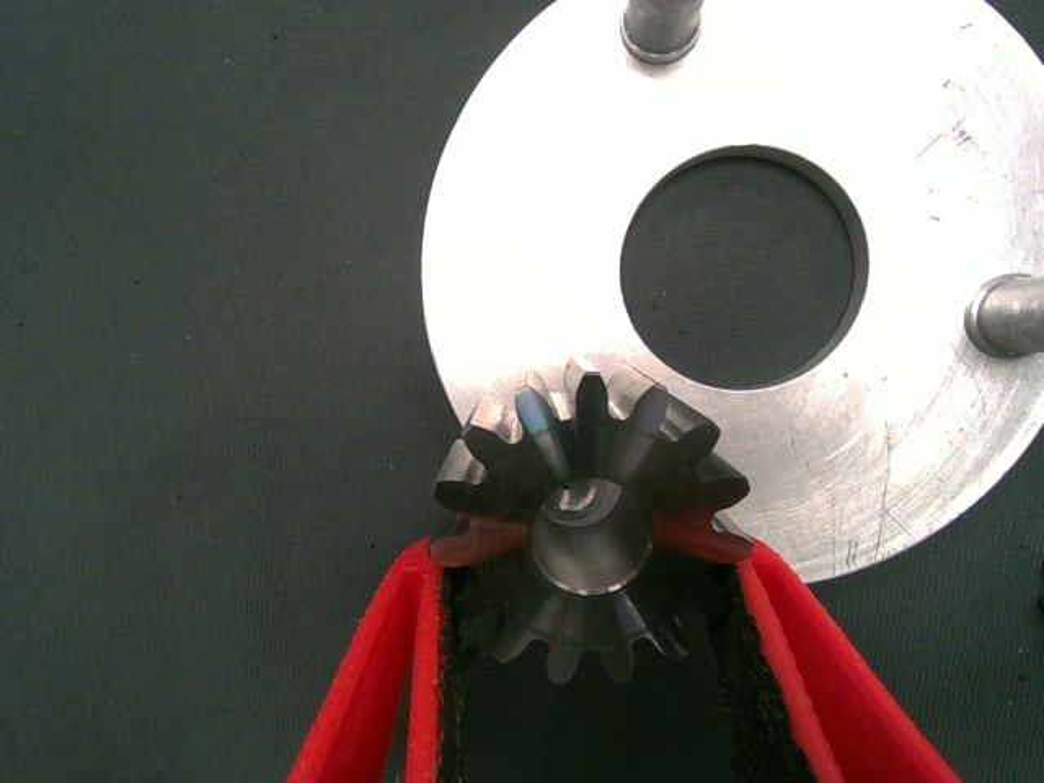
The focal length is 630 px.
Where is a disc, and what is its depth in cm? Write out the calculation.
Pixel: (490, 312)
Edge pixels: (423, 291), (976, 291)
Apparent size = 976 - 423 = 553 px
Physical size ≈ 11.9 cm
Depth = focal length * physical size / apparent size = 630 * 11.9 / 553 = 13.6 cm
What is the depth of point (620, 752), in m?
0.15
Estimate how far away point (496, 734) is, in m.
0.15
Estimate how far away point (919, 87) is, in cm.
12.9
